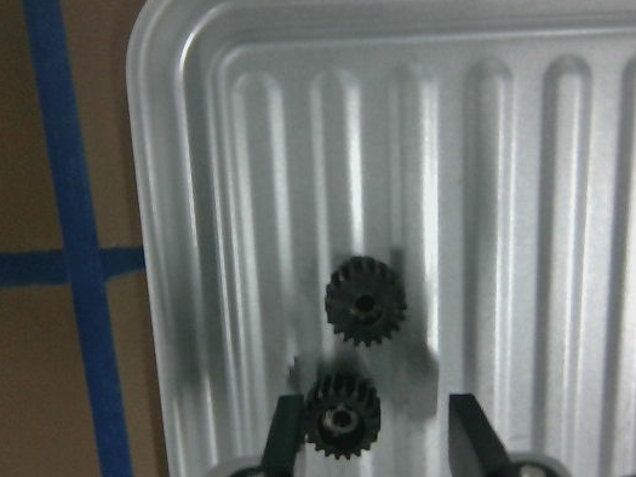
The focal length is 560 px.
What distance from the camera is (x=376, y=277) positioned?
147 millimetres

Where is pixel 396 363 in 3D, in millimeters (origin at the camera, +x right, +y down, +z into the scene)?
(23, 36, 162)

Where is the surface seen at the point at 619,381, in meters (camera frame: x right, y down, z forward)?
(0.087, 0.041, 0.160)

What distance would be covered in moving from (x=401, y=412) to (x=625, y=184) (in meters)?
0.089

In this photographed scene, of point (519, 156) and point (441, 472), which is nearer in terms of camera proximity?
point (519, 156)

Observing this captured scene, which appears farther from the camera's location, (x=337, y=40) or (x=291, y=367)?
(x=291, y=367)

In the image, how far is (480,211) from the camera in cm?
15.1

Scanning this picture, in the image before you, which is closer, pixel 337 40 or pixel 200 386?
pixel 337 40

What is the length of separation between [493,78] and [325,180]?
0.051m

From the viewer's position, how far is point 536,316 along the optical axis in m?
0.157

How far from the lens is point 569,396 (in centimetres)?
16.2

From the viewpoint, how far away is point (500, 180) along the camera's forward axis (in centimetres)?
14.9

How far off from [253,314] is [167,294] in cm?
2.4

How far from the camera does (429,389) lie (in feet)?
0.536

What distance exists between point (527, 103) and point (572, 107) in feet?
0.039

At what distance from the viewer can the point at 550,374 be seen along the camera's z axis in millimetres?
161

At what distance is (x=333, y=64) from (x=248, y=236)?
5.1 centimetres

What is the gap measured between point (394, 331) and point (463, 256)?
2.9cm

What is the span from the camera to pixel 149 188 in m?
0.150

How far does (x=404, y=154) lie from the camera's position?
0.149 metres

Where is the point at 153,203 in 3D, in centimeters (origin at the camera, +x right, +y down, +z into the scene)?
(-4.4, -0.9, 15.1)
